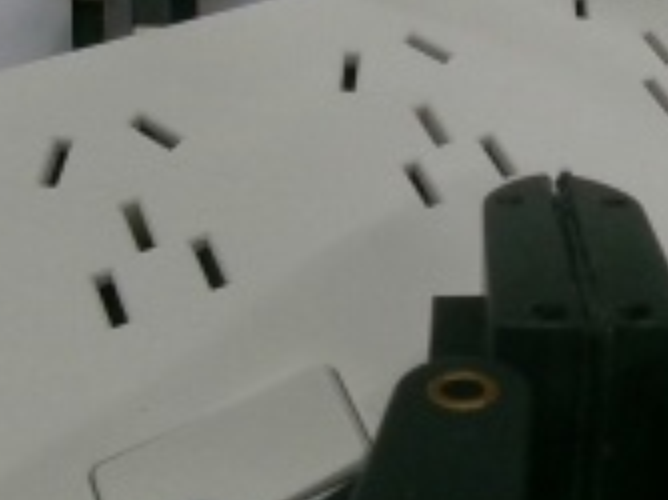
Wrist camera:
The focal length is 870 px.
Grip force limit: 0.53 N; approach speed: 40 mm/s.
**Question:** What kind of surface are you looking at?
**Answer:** It is a smooth, pale grey or off-white surface with narrow dark slots cut into it.

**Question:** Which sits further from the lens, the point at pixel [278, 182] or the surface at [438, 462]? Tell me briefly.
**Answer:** The point at pixel [278, 182] is deeper.

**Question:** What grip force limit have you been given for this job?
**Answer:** My grip force limit for this job is 0.53 N.

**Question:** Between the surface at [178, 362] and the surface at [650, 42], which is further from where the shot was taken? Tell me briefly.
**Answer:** Probably the surface at [650, 42].

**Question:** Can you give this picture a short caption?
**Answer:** A dark gripper hovers beside a pale panel with groups of narrow slots.

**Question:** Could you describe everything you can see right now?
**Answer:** A pale panel fills most of the view, with clusters of narrow dark slots that look like socket openings and a flat raised section with rounded corners near the bottom. Dark gripper parts come in at the lower right, including one with a brass-coloured ring around a hole. Some dark and light shapes are partly visible beyond the panel at the top left.

